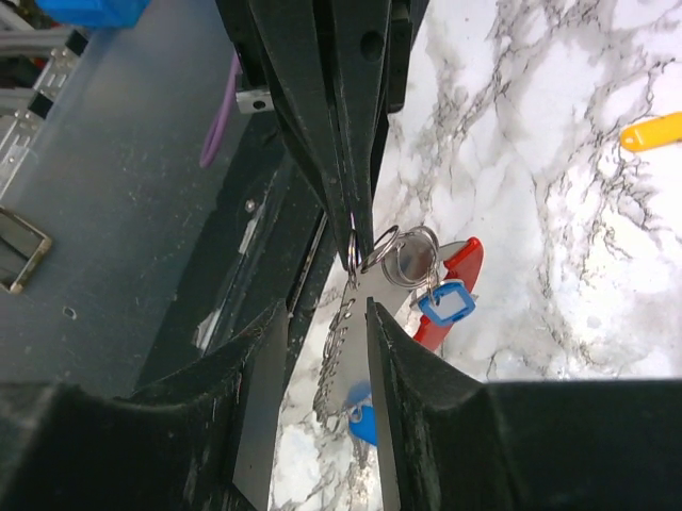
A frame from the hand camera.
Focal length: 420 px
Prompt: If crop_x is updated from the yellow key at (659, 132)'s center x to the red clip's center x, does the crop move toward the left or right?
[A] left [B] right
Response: [A] left

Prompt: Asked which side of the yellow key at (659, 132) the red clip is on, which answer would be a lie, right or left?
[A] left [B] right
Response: [B] right

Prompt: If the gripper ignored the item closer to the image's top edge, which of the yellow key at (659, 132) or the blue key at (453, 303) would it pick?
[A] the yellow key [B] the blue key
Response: [B] the blue key

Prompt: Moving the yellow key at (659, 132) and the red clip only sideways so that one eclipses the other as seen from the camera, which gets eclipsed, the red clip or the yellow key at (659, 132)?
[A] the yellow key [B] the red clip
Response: [A] the yellow key

